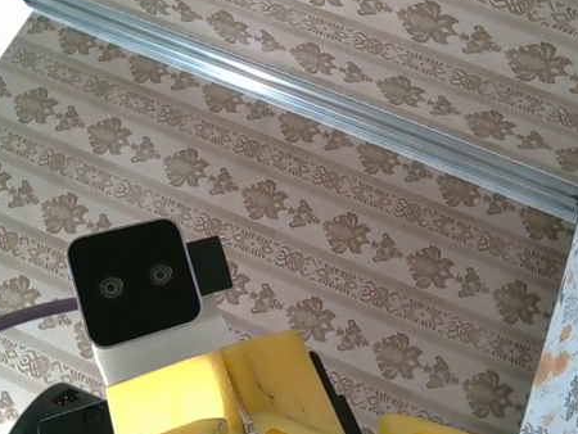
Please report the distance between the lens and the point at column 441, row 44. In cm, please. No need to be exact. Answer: Around 62 cm.
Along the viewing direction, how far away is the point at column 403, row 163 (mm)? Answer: 799 mm from the camera.
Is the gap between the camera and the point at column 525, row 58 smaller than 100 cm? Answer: Yes
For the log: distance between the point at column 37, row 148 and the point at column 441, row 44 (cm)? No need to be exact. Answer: Roughly 62 cm in a straight line.
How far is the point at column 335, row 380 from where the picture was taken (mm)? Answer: 694 mm.
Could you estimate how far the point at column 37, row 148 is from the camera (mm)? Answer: 807 mm, roughly.
